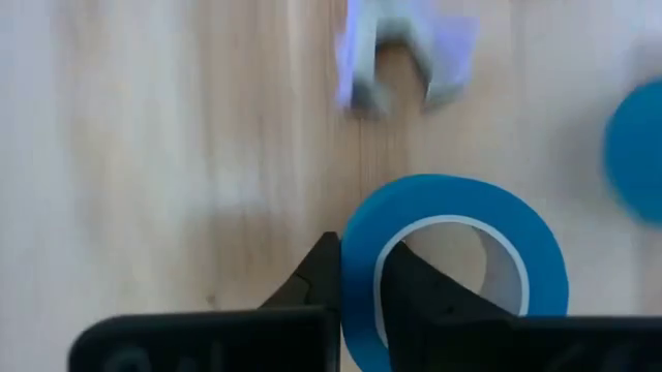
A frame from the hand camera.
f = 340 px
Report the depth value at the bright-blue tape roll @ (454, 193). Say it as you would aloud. Eighty-four millimetres
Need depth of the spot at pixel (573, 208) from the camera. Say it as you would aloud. One hundred twenty-nine millimetres
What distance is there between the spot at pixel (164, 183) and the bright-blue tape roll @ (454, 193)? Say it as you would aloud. One hundred four millimetres
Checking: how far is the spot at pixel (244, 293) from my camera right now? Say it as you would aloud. One hundred twenty-seven millimetres
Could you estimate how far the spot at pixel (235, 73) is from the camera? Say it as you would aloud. One hundred twenty-seven millimetres
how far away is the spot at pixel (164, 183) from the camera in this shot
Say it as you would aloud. One hundred twenty-seven millimetres
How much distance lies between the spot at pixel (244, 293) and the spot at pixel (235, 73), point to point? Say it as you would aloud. Eighty-four millimetres
